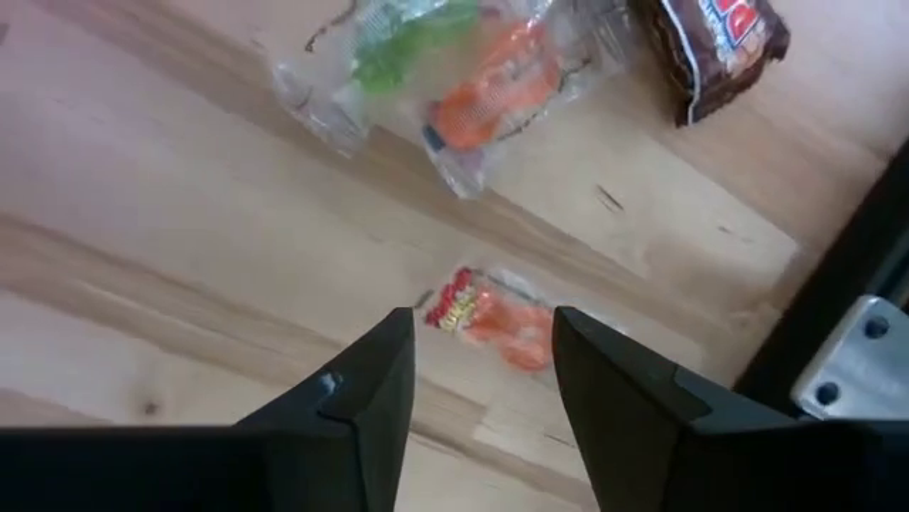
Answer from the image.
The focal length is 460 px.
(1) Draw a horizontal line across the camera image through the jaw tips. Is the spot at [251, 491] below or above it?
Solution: The spot at [251, 491] appears below the jaw tips in the camera image.
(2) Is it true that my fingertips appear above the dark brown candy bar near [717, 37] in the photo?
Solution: No.
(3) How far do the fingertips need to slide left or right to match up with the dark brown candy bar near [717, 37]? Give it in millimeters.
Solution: 68 mm to the right or so.
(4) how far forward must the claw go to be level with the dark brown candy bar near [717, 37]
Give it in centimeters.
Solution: 5.3 cm in the pointing direction.
